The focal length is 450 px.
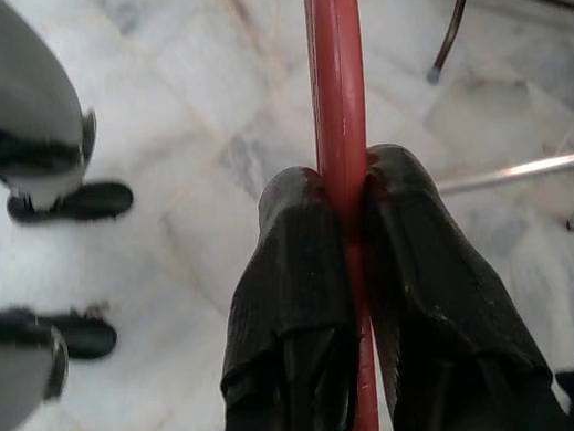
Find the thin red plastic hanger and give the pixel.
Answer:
[333,133]

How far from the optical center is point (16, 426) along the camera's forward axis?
13.70 inches

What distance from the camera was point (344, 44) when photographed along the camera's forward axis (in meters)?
0.076

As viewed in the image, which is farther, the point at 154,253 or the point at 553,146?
the point at 553,146

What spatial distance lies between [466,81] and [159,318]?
2.676 feet

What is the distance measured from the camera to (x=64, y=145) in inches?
16.27

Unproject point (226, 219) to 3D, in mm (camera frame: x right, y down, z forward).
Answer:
(-107, 6, 786)

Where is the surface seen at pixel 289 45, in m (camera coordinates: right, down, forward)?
(0.006, -0.356, 0.908)

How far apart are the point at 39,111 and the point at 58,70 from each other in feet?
0.126

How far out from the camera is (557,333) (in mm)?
852

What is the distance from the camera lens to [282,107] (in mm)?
871

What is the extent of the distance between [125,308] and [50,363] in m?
0.312

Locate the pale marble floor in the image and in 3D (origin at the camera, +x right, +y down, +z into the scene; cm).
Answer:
[177,109], at (-20.1, -19.6, 81.2)

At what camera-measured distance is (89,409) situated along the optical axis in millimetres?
657

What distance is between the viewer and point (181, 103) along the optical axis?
81.9 cm

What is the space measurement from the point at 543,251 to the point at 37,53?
0.937m

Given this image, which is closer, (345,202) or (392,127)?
(345,202)

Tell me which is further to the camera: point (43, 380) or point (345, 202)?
point (43, 380)

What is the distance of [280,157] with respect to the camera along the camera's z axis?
2.759 feet
